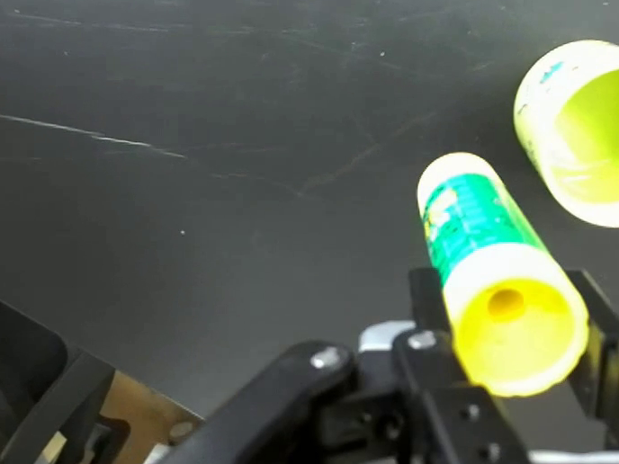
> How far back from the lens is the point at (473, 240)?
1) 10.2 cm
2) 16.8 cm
2
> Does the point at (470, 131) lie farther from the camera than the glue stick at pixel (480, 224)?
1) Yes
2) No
1
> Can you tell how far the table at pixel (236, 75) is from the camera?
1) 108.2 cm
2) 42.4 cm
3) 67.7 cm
2
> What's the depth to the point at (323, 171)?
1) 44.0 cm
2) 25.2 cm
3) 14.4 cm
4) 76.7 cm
1
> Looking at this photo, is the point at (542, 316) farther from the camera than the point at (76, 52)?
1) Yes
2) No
2
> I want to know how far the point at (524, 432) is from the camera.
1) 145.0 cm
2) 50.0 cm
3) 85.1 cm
2
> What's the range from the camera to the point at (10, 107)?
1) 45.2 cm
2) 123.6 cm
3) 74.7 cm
1
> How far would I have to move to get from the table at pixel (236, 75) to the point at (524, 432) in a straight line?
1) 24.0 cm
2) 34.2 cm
2
